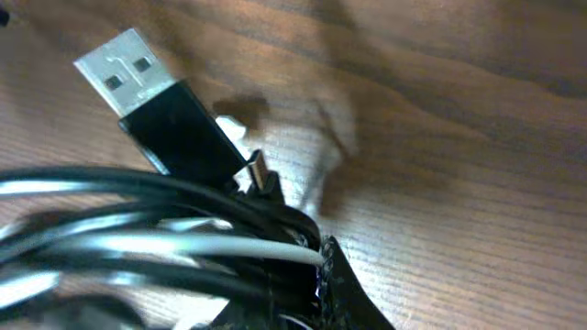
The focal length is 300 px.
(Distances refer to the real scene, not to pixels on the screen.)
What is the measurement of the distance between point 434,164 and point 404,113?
0.022 m

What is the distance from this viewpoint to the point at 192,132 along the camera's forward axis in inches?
3.99

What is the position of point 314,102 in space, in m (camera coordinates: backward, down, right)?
(-0.118, -0.024, 0.009)

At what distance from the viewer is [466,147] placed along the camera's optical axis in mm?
108

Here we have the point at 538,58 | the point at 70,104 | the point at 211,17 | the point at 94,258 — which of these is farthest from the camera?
the point at 70,104

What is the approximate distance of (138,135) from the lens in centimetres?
9.7

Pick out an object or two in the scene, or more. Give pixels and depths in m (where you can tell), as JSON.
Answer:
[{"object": "white cable", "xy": [229, 247]}, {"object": "black USB plug", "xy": [150, 92], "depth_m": 0.101}]

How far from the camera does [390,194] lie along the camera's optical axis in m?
0.116

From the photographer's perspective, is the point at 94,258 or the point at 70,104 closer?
the point at 94,258

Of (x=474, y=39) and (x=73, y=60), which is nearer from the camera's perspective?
(x=474, y=39)

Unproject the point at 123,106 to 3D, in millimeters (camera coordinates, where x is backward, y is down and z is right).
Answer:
(-98, -19, -55)

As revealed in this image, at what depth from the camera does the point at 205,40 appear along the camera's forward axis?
0.124 m

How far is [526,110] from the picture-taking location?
10.2 centimetres

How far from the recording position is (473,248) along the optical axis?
112 millimetres

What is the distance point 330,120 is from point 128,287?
0.131 metres

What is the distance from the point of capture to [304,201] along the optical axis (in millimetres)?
124

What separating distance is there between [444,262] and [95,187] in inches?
4.84
